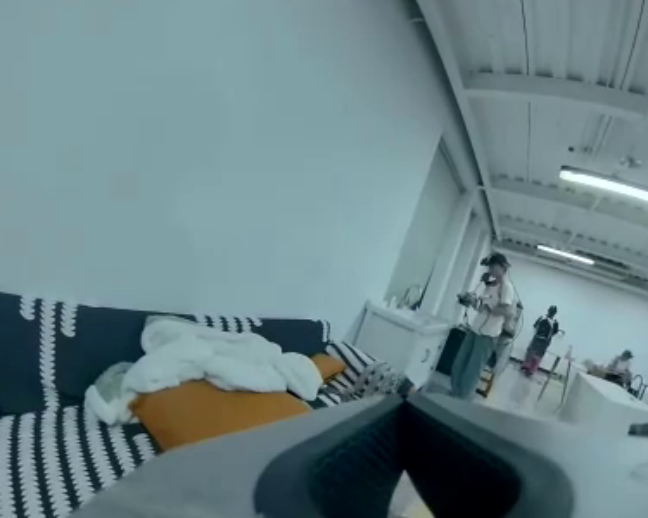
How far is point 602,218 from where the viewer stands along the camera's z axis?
7.087 feet

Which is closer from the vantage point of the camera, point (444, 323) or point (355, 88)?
point (355, 88)

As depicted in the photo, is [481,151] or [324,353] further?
[481,151]

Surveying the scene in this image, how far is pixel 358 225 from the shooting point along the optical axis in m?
1.507

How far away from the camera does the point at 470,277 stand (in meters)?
3.707

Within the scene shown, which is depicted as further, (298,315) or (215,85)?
(298,315)

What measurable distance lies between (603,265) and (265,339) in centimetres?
495.3

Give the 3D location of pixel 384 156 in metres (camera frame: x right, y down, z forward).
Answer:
(0.345, -0.628, 1.492)

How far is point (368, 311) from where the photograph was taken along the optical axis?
70.28 inches

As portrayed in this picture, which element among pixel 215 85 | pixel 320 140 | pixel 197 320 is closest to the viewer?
pixel 215 85

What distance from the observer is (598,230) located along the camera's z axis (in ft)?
7.937

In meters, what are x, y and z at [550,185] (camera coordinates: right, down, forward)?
(2.670, -0.936, 2.333)

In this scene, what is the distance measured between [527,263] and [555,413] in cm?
253.8

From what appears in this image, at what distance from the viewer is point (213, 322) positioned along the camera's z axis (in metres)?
0.982

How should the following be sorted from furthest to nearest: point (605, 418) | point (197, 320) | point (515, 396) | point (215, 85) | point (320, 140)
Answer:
1. point (515, 396)
2. point (605, 418)
3. point (320, 140)
4. point (197, 320)
5. point (215, 85)

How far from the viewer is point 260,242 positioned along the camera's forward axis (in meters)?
1.089

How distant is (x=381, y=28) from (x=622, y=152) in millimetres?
2243

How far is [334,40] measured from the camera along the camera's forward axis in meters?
1.001

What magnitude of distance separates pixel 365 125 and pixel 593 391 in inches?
133.11

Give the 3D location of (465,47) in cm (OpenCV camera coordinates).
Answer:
(92.3, -156.7, 139.7)

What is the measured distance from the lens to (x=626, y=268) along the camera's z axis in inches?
95.31

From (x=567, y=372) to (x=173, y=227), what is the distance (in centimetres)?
453.9

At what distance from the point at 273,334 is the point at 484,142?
2.764 meters
